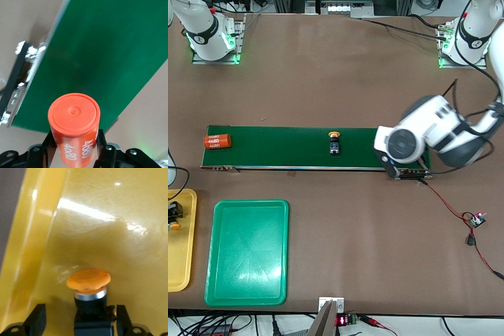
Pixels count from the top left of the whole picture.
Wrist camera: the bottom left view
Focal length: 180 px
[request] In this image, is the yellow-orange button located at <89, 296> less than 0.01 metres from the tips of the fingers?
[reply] no
